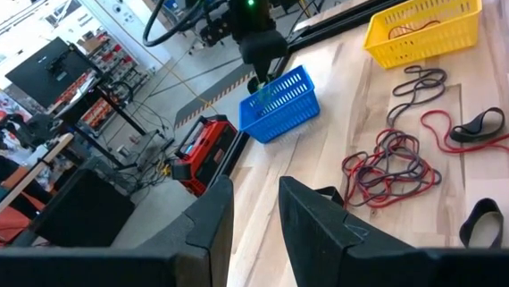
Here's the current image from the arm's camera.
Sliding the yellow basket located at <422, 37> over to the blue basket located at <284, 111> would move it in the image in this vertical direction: down.
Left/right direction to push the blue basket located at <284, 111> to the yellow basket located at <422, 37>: right.
